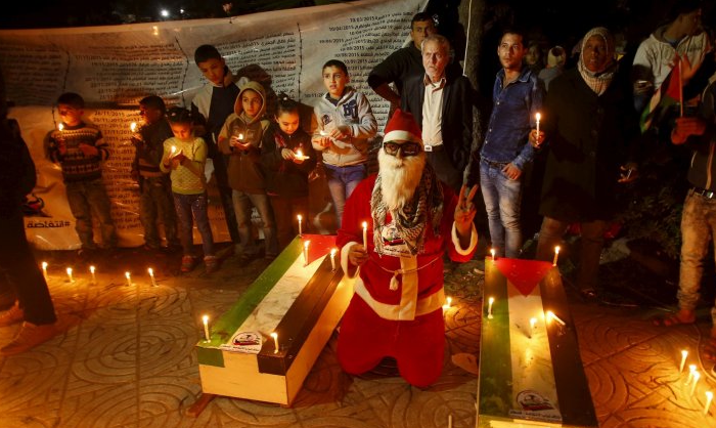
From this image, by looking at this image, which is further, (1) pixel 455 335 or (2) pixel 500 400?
(1) pixel 455 335

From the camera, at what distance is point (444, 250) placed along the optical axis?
13.7 feet

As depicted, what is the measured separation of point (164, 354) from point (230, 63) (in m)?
3.98

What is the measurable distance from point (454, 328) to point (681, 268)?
2.30 meters

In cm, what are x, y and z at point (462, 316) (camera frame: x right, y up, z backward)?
(110, -108, -512)

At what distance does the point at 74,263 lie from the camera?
691 cm

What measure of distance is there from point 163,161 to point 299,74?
2.01 meters

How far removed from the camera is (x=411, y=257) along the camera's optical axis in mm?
3959

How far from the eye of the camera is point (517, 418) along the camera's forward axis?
287cm

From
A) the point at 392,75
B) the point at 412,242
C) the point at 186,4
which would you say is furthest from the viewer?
the point at 186,4

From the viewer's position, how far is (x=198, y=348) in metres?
3.84

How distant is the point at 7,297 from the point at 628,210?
6782 mm

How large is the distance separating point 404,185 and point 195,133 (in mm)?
3553

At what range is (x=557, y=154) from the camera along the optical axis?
16.6ft

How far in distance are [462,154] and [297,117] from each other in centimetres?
200

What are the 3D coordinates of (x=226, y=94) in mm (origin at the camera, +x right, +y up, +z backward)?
(-1607, 1477, -6542)

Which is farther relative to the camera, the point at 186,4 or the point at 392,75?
the point at 186,4

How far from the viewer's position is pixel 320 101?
6161 millimetres

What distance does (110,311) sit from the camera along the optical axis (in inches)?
220

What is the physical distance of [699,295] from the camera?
464cm

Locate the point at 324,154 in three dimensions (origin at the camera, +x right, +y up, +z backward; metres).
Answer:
(-0.38, 0.72, -6.16)

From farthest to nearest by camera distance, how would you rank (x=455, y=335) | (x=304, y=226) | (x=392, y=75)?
1. (x=304, y=226)
2. (x=392, y=75)
3. (x=455, y=335)
